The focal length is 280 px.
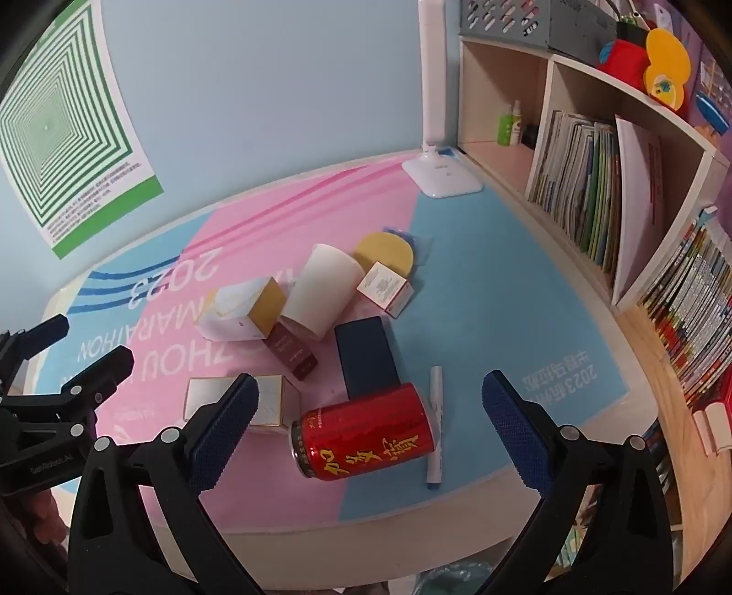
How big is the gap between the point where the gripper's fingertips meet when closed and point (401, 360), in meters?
0.163

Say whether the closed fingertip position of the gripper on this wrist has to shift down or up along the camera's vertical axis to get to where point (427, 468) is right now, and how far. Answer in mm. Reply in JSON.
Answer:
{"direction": "down", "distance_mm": 116}

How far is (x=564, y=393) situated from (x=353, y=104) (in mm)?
602

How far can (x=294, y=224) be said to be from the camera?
445 mm

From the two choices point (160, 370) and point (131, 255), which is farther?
point (131, 255)

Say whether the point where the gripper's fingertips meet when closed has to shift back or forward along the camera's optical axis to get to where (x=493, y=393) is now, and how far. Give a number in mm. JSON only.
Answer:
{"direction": "back", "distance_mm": 36}

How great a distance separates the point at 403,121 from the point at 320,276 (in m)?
0.453

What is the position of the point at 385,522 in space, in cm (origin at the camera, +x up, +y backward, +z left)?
(-20.1, -19.2, -1.4)

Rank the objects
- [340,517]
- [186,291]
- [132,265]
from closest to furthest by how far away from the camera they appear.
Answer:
[340,517], [186,291], [132,265]

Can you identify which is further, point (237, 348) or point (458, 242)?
point (458, 242)

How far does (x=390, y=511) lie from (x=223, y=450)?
0.198 m

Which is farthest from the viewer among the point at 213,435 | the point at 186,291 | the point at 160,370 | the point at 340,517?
the point at 186,291

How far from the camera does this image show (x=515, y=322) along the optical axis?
29.7 centimetres

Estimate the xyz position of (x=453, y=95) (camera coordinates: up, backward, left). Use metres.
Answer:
(0.457, -0.494, -0.189)

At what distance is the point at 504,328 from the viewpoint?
29.5 cm

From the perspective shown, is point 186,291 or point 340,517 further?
point 186,291

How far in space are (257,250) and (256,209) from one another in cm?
12.6

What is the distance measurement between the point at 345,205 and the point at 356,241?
0.098 m

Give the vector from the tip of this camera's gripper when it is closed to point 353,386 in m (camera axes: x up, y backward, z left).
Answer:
(-0.047, -0.126, 0.016)

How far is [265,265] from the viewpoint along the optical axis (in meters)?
0.393

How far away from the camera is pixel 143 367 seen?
30.5 centimetres

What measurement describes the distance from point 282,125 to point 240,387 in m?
0.550

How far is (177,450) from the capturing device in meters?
0.058

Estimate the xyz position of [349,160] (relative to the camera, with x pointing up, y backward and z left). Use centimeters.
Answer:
(30.6, -57.2, 4.4)

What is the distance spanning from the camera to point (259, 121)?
44.7cm

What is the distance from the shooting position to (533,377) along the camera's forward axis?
0.839 feet

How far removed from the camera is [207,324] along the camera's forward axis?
28.9 centimetres
